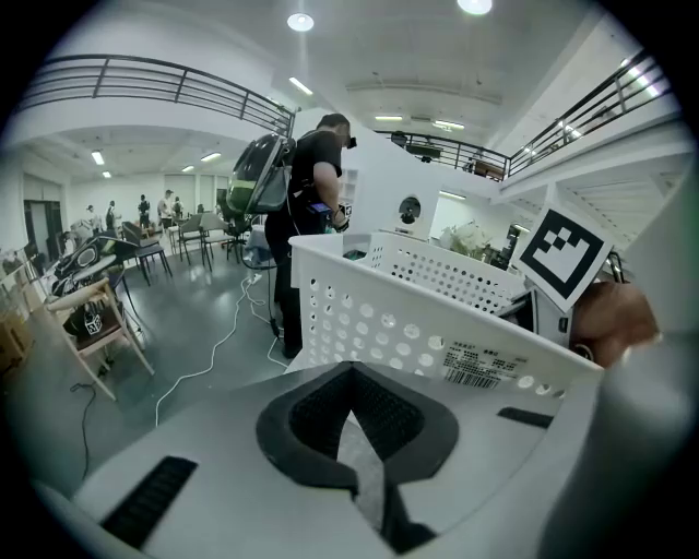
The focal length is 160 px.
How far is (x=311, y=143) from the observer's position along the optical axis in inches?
24.54

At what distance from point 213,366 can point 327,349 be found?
1.23m

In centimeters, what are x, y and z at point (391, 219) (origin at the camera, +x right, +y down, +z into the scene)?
(86.5, -129.4, 321.6)

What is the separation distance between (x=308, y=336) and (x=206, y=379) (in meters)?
1.17

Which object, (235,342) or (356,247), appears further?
(235,342)

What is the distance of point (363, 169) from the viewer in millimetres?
3035

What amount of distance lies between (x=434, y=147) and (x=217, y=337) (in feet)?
18.75

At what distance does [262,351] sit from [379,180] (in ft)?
11.40

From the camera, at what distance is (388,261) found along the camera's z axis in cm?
33.4

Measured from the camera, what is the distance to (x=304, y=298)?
148 millimetres

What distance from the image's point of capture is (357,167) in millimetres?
3050

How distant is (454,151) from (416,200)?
92.51 inches

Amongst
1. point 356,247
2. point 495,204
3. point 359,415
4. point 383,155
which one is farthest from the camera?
point 495,204

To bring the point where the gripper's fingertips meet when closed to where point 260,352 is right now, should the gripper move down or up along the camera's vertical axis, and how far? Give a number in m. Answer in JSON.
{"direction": "down", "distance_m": 0.449}

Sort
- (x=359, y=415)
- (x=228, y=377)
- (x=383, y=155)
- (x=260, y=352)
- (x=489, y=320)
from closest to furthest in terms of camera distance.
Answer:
(x=489, y=320)
(x=359, y=415)
(x=228, y=377)
(x=260, y=352)
(x=383, y=155)

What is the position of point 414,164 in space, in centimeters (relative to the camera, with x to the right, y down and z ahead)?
(131.4, -240.0, 279.2)

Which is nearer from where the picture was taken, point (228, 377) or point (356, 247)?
point (356, 247)

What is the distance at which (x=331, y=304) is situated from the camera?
0.13 metres

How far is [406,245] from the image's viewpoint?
0.31 meters

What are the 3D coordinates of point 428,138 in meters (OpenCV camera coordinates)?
(2.129, -3.900, 3.340)

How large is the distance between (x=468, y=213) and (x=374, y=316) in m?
5.43

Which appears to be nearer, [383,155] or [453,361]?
[453,361]

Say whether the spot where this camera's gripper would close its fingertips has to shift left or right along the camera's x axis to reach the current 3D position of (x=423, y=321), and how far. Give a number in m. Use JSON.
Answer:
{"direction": "right", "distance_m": 0.035}

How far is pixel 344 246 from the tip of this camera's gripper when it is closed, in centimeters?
14.3

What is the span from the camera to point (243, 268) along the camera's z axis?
2184 mm

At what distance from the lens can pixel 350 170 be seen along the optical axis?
10.163ft

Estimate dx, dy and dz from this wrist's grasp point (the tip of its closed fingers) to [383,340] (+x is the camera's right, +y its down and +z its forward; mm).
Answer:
(16, -13, 1)
